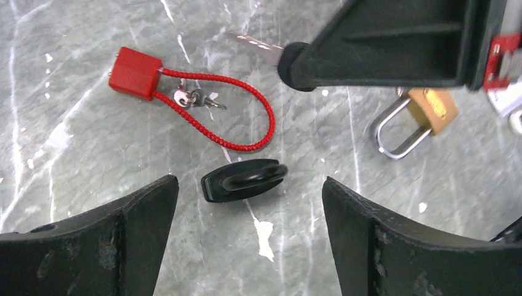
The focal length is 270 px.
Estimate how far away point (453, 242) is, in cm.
6.3
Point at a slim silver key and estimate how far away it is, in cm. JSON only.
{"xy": [200, 98], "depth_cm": 23.0}
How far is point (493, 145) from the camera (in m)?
0.326
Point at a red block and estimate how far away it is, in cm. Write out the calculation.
Pixel: (135, 74)
Edges: (129, 94), (143, 53)
Size in the image = √((143 − 129)² + (94 − 53)²) = 43 px
True size ≈ 3.4 cm
Depth = focal length × true size / size in the image = 270 × 3.4 / 43 = 21.3 cm
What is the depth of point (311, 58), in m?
0.141
